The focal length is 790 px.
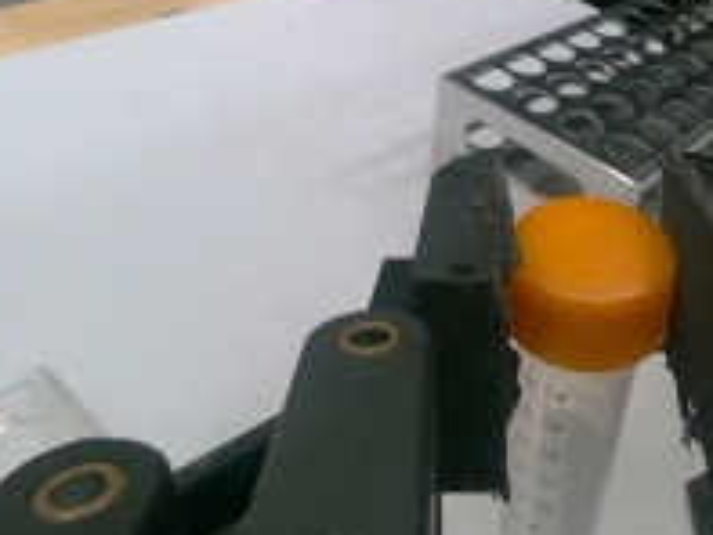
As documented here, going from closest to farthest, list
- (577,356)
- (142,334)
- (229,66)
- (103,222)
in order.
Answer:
1. (577,356)
2. (142,334)
3. (103,222)
4. (229,66)

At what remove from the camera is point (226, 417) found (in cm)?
29.4

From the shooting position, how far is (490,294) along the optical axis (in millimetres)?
77

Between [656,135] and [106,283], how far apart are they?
232 millimetres

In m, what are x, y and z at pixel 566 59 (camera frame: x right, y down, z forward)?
(0.099, -0.098, 0.356)

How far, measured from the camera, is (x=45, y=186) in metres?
0.386

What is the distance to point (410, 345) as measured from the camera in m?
0.071

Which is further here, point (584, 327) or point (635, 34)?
point (635, 34)

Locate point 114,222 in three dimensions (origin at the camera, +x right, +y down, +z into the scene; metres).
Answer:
(-0.104, -0.021, 0.370)

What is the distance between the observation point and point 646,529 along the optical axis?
260 millimetres

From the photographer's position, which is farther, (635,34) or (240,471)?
(635,34)

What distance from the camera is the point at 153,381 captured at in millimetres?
305

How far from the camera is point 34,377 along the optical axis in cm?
21.5

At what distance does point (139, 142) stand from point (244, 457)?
1.194 ft

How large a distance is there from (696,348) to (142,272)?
11.36 inches

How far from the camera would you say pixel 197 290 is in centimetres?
34.0

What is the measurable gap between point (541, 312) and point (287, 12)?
1.576 feet
